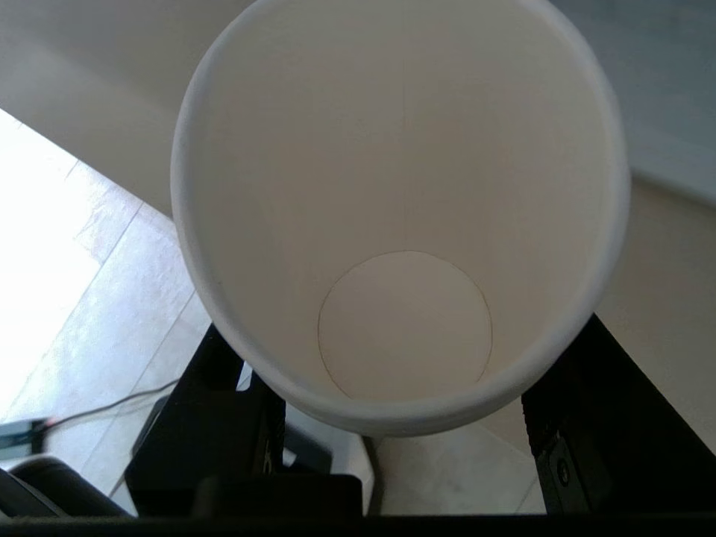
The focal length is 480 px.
closest to cam between point 644,121 and point 186,298? Tell me briefly. Answer: Point 644,121 is closer.
If I'm looking through this camera, how far away is point 392,265? Tell me briefly. Answer: About 15.6 centimeters.
How distant is point 366,270 from point 18,381? Tell me briefly. Answer: 180.2 centimeters or so.
What distance separates point 644,121 from point 356,162? Tell me briefly. Answer: Around 17.7 centimeters, point to point.
How much more remote from the camera is point 18,381 than point 366,270? Tell me briefly. Answer: 138.8 centimeters.
